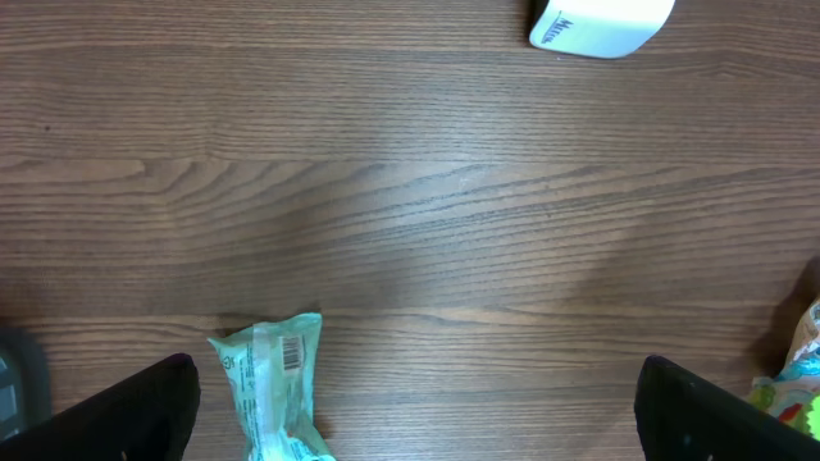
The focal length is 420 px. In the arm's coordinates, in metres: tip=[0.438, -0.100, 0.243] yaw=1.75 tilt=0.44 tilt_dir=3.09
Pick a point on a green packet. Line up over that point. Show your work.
Green packet: at (265, 352)
Spot straight below the gripper: (378, 264)
Gap right in the image ~ -0.083 m
Gap up in the image ~ -0.063 m
Image right, in the arm's axes = (cos(yaw), sin(yaw)) = (cos(1.75), sin(1.75)) = (-0.178, 0.984)
Image up, in the arm's axes = (-sin(yaw), cos(yaw)) = (-0.984, -0.178)
Move = gap right * image right + gap up * image up = -0.083 * (-0.178, 0.984) + (-0.063) * (-0.984, -0.178) = (0.077, -0.070) m
Target = tip + move = (0.438, -0.100) + (0.077, -0.070) = (0.515, -0.170) m
Distance to move = sqrt(0.077**2 + (-0.070)**2) = 0.104 m
Lined up before the move (within 0.02 m)? 0.104 >= 0.02, so no
